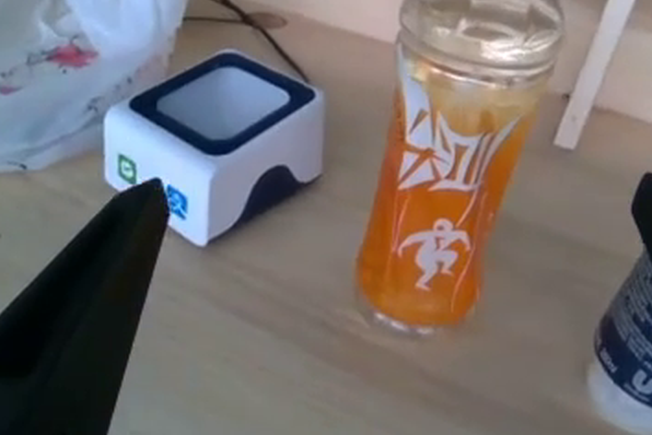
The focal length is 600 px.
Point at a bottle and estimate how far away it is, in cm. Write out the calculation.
Location: (470, 129)
Edge pixels: (394, 94), (534, 118)
Span in pixels = sqrt((534 - 394)^2 + (118 - 94)^2) = 142 px
True span: about 5.9 cm
Distance from the camera = focal length * true span / span in pixels = 600 * 5.9 / 142 = 24.9 cm
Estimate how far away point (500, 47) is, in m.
0.220
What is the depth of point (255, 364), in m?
0.301
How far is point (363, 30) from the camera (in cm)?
64.0
